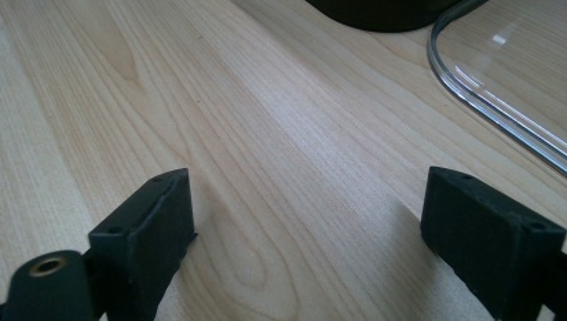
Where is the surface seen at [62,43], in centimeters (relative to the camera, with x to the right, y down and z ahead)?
(-11.0, -5.8, 14.8)

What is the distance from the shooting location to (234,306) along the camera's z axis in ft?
0.297

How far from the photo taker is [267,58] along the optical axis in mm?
143

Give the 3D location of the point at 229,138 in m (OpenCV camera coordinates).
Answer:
(-0.022, -0.009, 0.120)

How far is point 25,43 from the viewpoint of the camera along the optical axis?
0.485ft

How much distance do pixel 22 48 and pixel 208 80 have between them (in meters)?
0.097

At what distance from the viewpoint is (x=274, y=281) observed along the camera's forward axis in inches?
3.70

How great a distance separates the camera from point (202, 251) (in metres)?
0.098

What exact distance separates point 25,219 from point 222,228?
70 millimetres

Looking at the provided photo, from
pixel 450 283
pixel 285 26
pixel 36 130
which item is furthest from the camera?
pixel 285 26

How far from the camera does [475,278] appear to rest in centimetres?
6.7

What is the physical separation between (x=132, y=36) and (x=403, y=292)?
0.539ft

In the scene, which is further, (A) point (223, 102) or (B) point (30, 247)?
(A) point (223, 102)

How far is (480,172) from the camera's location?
0.368ft

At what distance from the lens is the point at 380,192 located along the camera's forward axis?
0.109 m

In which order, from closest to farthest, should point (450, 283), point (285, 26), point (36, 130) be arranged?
point (450, 283), point (36, 130), point (285, 26)

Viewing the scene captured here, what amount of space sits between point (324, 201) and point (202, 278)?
4.8 centimetres

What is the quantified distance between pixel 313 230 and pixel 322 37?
98 millimetres

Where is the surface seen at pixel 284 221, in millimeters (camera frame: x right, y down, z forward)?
(0, 21, 103)

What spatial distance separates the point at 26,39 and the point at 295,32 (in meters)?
0.135

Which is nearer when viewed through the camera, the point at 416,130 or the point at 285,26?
the point at 416,130

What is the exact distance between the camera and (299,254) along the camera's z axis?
9.8 cm

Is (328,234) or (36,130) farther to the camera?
(36,130)
